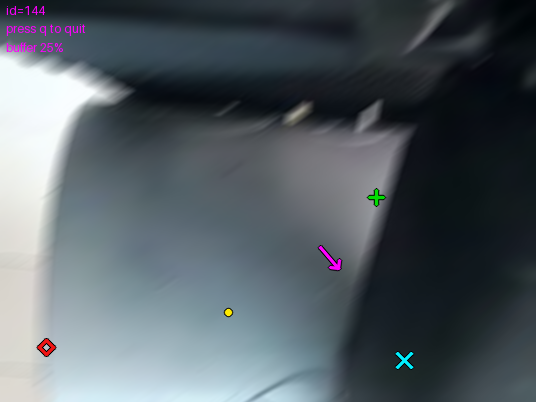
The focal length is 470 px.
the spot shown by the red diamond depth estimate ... 3.1in
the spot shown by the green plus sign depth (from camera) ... 3.1in
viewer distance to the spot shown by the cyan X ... 2.3in
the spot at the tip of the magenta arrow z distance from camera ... 3.1in
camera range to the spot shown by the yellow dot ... 3.0in
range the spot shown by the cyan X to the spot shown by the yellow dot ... 1.2in
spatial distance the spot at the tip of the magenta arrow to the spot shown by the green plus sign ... 0.5in
